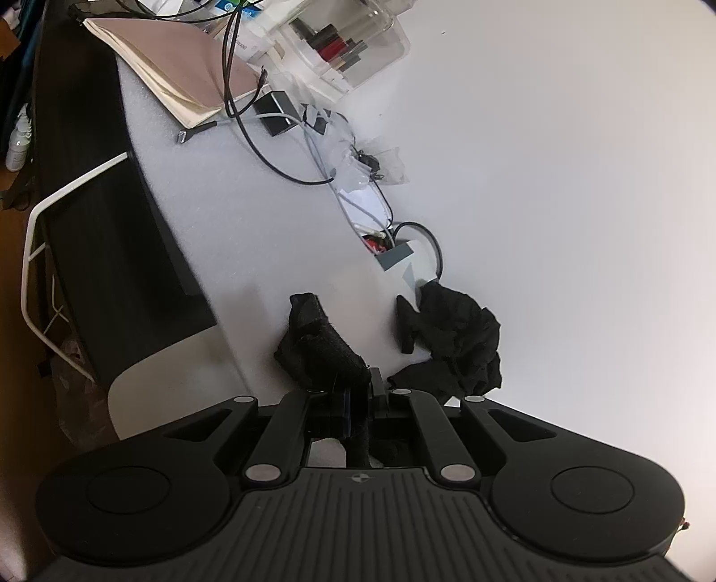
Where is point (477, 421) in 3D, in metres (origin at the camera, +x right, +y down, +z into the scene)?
(0.031, 0.033, 0.079)

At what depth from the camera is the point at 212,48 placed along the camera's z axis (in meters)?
0.315

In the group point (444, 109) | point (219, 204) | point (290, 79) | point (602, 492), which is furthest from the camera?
point (444, 109)

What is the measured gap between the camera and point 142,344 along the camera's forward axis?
17.5cm

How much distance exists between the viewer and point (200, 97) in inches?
9.40

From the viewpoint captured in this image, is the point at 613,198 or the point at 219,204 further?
the point at 613,198

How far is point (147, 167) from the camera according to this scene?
201 millimetres

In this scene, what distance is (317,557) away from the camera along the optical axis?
3.9cm

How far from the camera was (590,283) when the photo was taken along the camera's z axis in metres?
0.554

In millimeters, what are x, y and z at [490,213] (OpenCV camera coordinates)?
(255, -158, 602)

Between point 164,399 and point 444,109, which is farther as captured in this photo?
point 444,109

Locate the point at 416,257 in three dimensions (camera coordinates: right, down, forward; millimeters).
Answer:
(109, -71, 631)

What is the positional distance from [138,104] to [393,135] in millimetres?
521

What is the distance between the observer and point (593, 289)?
0.554 meters

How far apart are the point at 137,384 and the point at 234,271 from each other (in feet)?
0.373

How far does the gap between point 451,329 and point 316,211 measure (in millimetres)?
290

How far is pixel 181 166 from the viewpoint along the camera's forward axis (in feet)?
0.758

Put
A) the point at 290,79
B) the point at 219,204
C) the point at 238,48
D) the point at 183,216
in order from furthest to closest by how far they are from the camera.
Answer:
the point at 290,79
the point at 238,48
the point at 219,204
the point at 183,216

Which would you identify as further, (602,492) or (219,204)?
(219,204)

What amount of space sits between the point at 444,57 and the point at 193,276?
0.637 m

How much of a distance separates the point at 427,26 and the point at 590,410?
3.034 feet

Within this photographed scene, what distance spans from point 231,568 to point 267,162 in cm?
36.9

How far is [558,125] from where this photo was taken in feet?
1.618
